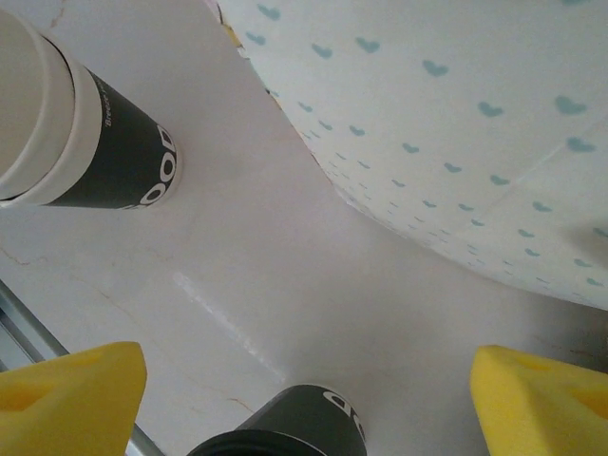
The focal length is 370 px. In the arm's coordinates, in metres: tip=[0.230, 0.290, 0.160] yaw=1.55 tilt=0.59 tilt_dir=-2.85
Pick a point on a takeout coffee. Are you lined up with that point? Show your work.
Takeout coffee: pixel (294, 426)
Where the gripper would land: (354, 302)
Gap right in the image ≈ -0.017 m
Gap up in the image ≈ -0.042 m
Image right, in the arm's axes = (cos(yaw), sin(yaw)) = (cos(1.55), sin(1.55)) = (0.021, 1.000)
Image up, in the arm's axes = (-sin(yaw), cos(yaw)) = (-1.000, 0.021)
Move = gap right * image right + gap up * image up = -0.017 * (0.021, 1.000) + (-0.042) * (-1.000, 0.021) = (0.042, -0.018) m
New position = tip + move = (0.230, 0.290) + (0.042, -0.018) = (0.272, 0.272) m
Length of the move = sqrt(0.042^2 + (-0.018)^2) = 0.046 m
Lined up (within 0.02 m)? 0.046 >= 0.02, so no
